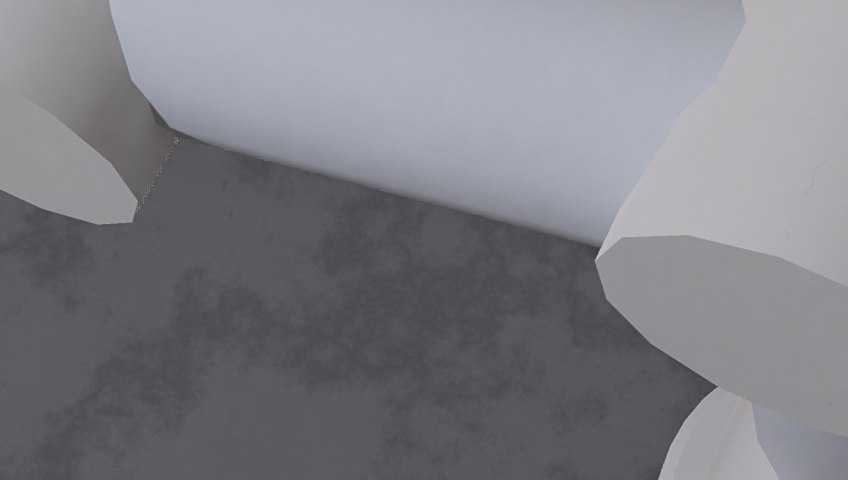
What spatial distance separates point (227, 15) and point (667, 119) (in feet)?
0.337

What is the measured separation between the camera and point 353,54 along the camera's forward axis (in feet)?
1.485

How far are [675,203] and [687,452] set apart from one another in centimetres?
28.6

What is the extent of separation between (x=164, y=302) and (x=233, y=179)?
0.168 feet

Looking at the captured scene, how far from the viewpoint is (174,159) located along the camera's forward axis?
29.82 inches

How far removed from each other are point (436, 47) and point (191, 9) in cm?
5.9

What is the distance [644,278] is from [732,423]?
0.184m

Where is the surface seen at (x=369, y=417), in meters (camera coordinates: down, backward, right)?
(0.060, -0.723, -0.019)

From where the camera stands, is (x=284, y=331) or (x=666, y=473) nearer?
(x=666, y=473)

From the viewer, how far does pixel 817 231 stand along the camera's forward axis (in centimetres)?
39.1

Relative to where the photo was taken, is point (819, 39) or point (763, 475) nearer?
point (819, 39)

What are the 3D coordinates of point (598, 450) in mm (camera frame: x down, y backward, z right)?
(71, -718, 59)

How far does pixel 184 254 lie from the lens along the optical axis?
0.745 metres

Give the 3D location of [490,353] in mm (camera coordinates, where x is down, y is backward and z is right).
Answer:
(39, -731, 23)

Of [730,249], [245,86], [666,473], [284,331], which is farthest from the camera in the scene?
[284,331]

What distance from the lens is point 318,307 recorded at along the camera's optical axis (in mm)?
737

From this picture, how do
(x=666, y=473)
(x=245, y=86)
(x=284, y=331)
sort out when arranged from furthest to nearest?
(x=284, y=331)
(x=666, y=473)
(x=245, y=86)

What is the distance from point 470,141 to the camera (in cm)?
44.7

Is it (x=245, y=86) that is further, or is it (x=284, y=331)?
(x=284, y=331)

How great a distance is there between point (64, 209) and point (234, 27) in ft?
0.303

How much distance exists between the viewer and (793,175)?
397 millimetres

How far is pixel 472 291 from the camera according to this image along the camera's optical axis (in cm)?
73.9

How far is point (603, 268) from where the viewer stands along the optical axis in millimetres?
435
